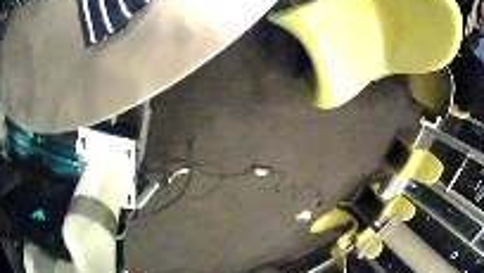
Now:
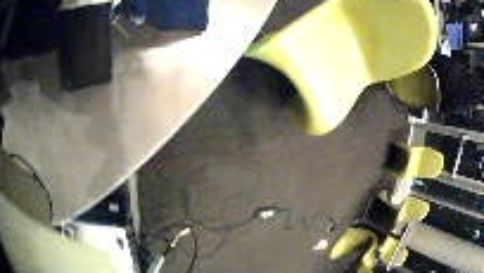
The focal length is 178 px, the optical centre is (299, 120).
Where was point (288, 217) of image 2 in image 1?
[279, 180]
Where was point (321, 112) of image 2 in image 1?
[330, 88]
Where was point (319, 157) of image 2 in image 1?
[322, 132]
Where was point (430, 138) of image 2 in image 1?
[437, 147]
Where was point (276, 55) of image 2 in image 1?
[297, 25]
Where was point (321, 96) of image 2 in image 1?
[333, 72]
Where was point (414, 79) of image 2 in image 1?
[433, 83]
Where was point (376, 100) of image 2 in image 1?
[391, 93]
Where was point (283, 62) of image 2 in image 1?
[303, 33]
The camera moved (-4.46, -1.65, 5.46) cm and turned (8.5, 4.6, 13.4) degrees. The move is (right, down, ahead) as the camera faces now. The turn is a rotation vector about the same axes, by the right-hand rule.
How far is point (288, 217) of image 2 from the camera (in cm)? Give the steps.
Match in image 1: (279, 180)
Lens distortion: too large to triangulate
Estimated depth: about 137.7 cm
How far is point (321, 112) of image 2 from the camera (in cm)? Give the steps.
Match in image 1: (330, 88)
Lens distortion: small
With the camera's turn undone = (330, 88) rotated by (-8.5, -4.6, -13.4) degrees = (310, 110)
Parallax in x = 310 - 321 = -11 px
Pixels from centre = 310 - 299 = 11 px
Depth = (focal length * move right - pixels from centre * move ahead) / parallax = (178 * (-4.46) - 11 * 5.46) / (-11) = (-793.88 - 60.06) / (-11) = -853.94 / (-11) = 77.6 cm
